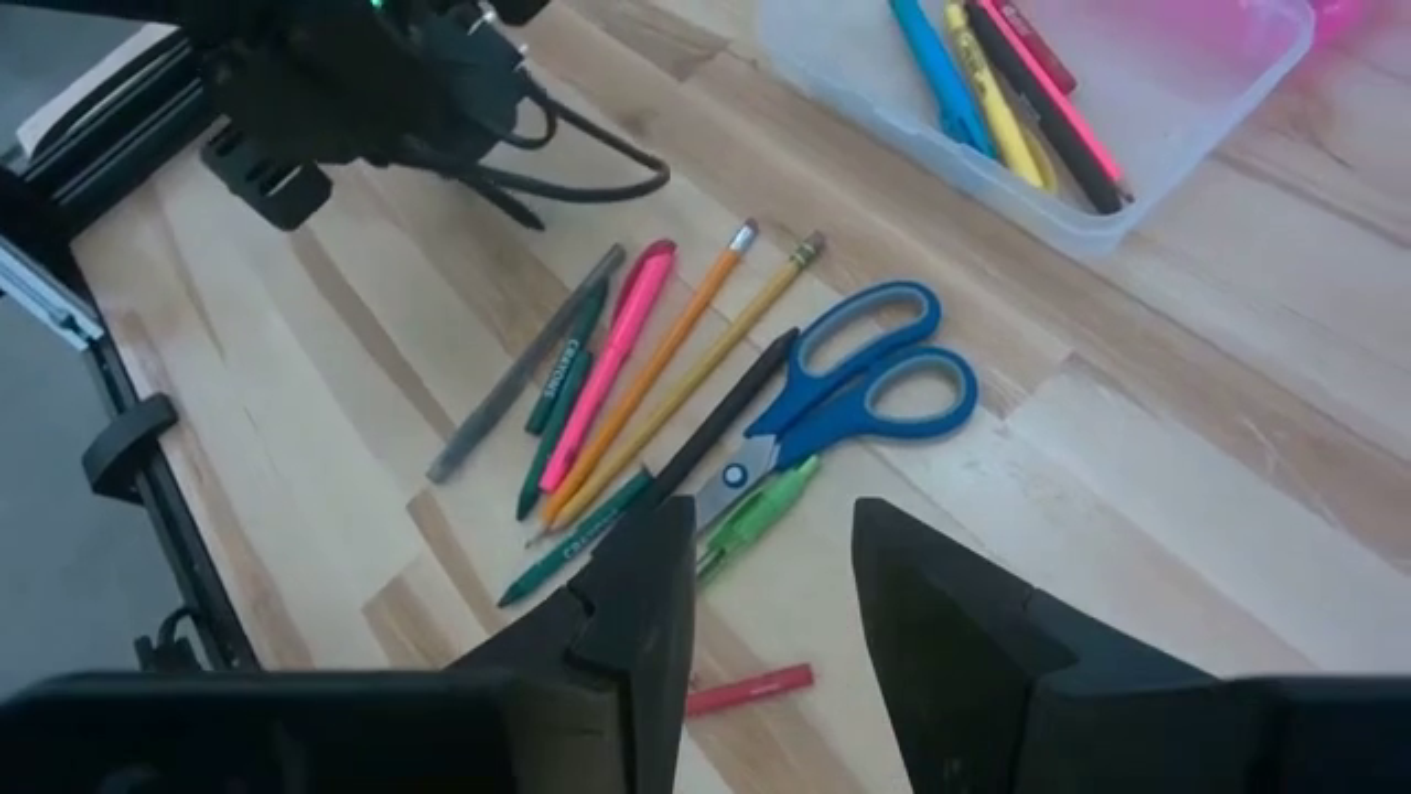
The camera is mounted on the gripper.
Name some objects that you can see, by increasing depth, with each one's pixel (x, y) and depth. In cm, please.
red crayon: [794, 678]; 27.2 cm
green highlighter: [759, 512]; 29.7 cm
blue scissors: [812, 413]; 30.9 cm
black pen: [1088, 159]; 31.2 cm
dark green marker: [605, 517]; 31.7 cm
yellow highlighter: [1010, 137]; 32.5 cm
clear plastic container: [1162, 84]; 32.7 cm
blue marker: [960, 117]; 33.7 cm
yellow pencil: [810, 250]; 34.3 cm
red crayon: [1030, 38]; 34.9 cm
dark green marker: [576, 378]; 35.1 cm
orange pencil: [741, 241]; 35.6 cm
dark green marker: [580, 336]; 35.8 cm
pink highlighter: [655, 265]; 35.9 cm
gray pen: [503, 395]; 36.1 cm

